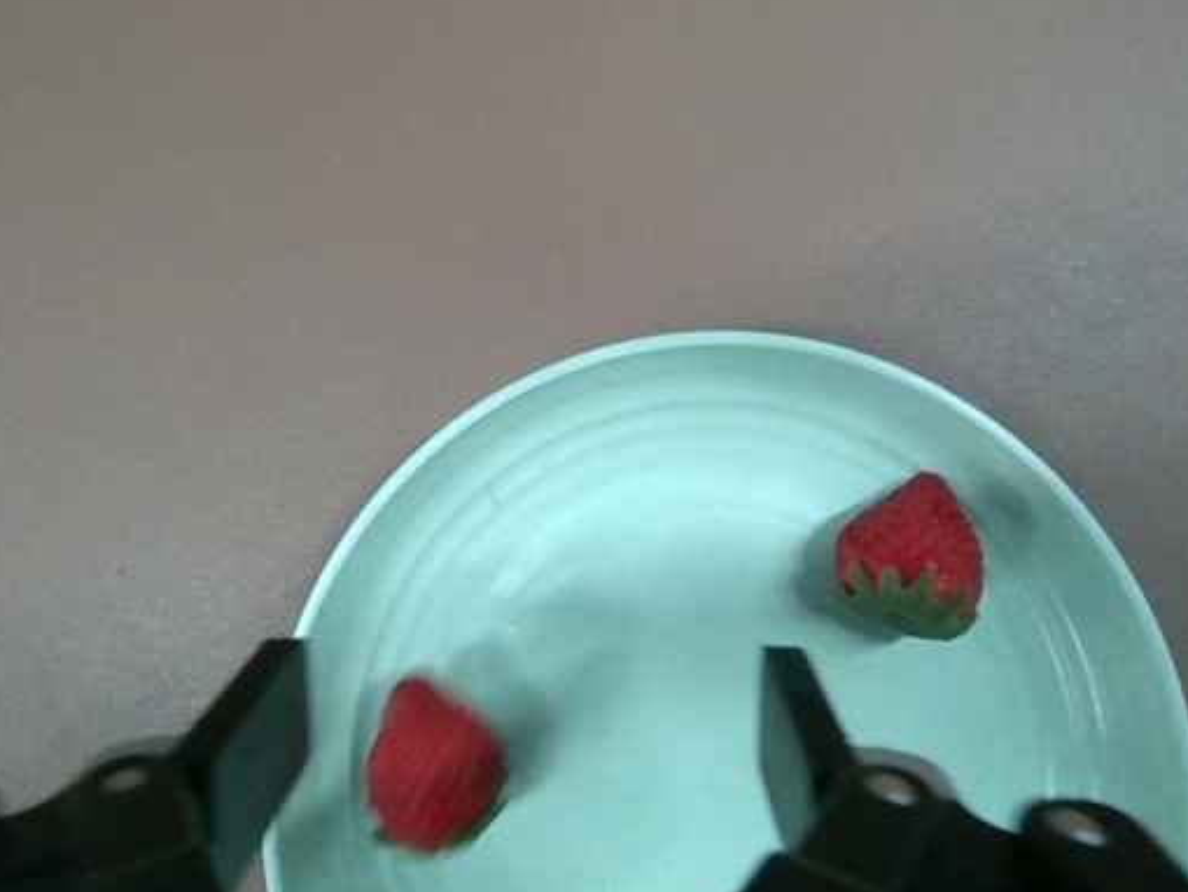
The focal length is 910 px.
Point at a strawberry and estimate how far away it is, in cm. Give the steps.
Position in the image: (906, 559)
Opposite edges: (873, 507), (957, 633)
Size in the image = sqrt((957 - 873)**2 + (633 - 507)**2) = 151 px
True size ~ 3.1 cm
Depth = focal length * true size / size in the image = 910 * 3.1 / 151 = 18.7 cm
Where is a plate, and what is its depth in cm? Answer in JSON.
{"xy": [591, 554], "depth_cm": 21.8}
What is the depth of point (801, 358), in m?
0.204
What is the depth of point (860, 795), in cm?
10.8
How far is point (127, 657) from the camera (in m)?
0.222
